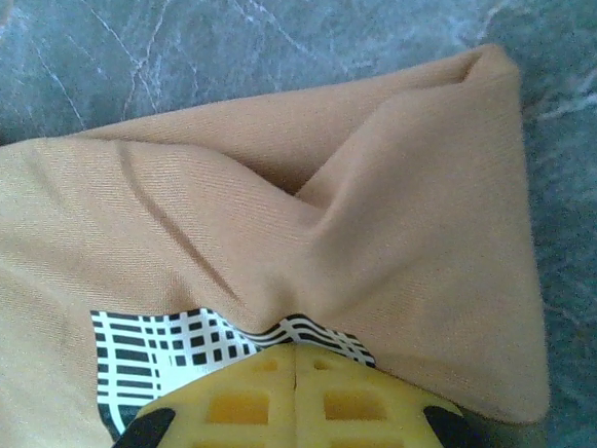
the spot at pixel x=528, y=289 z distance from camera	6.2 centimetres
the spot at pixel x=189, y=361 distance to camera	9.6 centimetres
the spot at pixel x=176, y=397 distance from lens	6.8 centimetres
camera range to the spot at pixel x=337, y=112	6.9 centimetres
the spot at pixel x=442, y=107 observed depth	5.8 centimetres
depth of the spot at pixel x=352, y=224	6.8 centimetres
